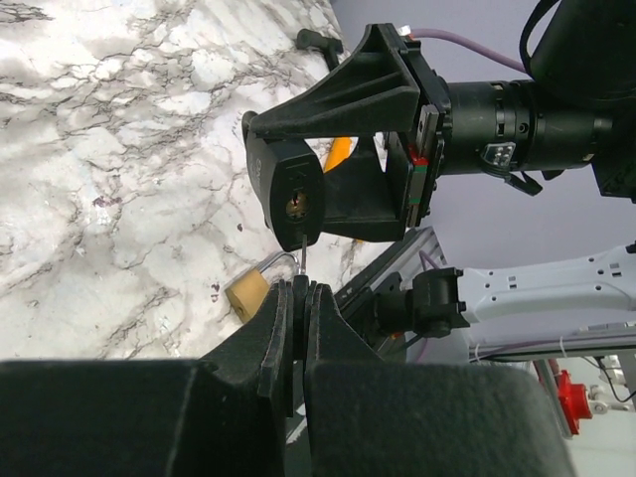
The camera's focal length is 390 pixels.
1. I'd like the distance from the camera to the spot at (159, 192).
around 15.0 inches
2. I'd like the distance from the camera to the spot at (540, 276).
around 18.4 inches
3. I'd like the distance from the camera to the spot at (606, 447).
around 95.0 inches
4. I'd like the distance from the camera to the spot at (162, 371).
around 1.3 inches
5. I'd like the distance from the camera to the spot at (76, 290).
around 12.0 inches
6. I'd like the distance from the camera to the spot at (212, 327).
around 15.4 inches
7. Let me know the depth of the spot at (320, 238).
around 22.0 inches
